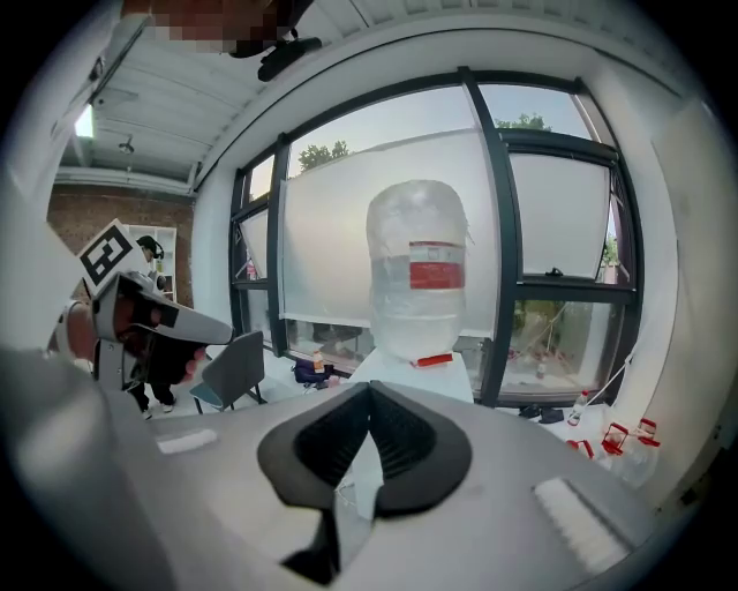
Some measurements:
Compute the norm of the vector from point (265, 366) to point (240, 303). Use meters.

1.060 metres

point (240, 303) or point (241, 356) nearer to camera

Point (241, 356)

Estimate the camera's range to point (511, 234). Use meters.

0.672 metres

